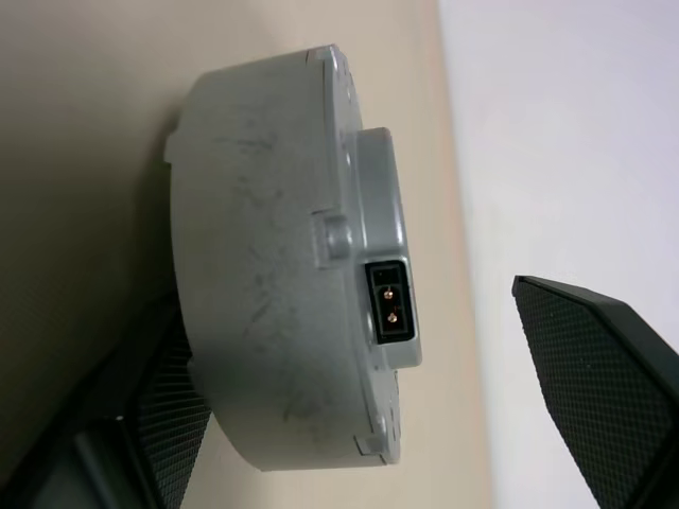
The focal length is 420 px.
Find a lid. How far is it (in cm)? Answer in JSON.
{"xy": [286, 266], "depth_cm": 6.5}
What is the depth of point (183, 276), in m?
0.065
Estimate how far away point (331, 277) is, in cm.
6.5
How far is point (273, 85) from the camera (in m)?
0.074
